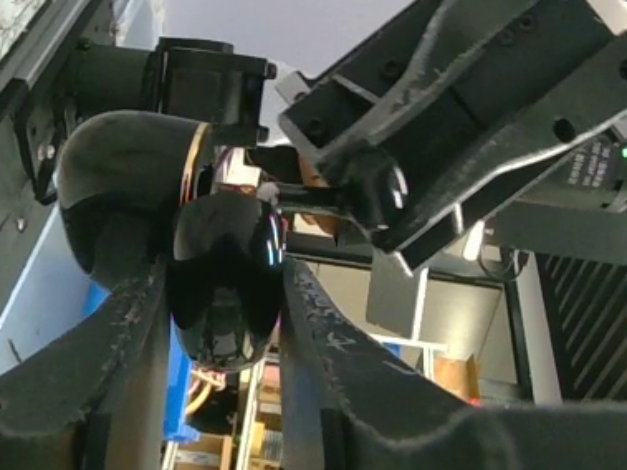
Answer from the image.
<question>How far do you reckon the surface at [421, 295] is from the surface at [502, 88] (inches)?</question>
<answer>37.3 inches</answer>
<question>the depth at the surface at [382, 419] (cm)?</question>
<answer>7.1 centimetres</answer>
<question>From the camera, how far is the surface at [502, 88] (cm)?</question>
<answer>23.0 centimetres</answer>
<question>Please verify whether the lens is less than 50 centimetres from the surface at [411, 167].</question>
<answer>Yes</answer>
